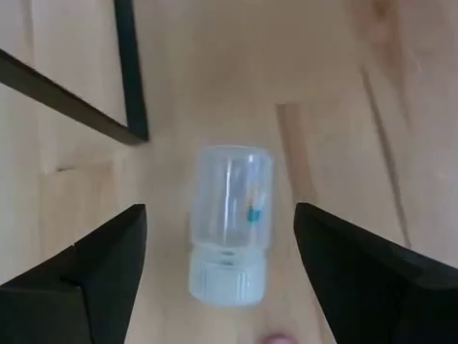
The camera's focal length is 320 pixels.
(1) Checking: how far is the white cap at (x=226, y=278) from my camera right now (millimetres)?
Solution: 137 millimetres
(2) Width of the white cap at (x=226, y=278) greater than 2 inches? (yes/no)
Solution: no
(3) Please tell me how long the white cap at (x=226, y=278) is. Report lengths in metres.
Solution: 0.034 metres
